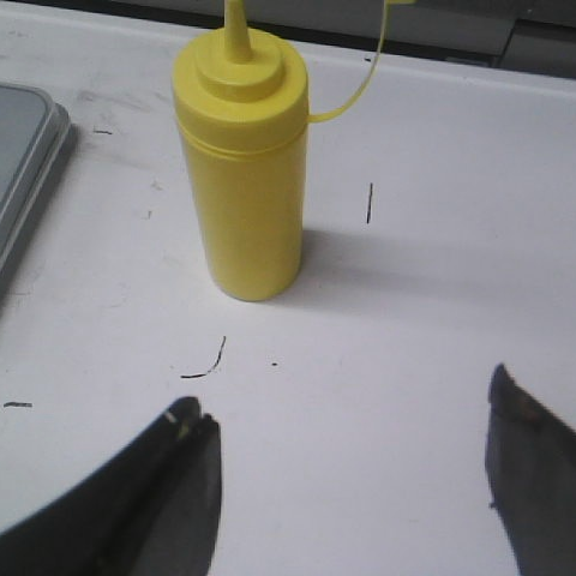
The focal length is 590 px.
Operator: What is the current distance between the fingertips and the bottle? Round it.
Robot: about 18cm
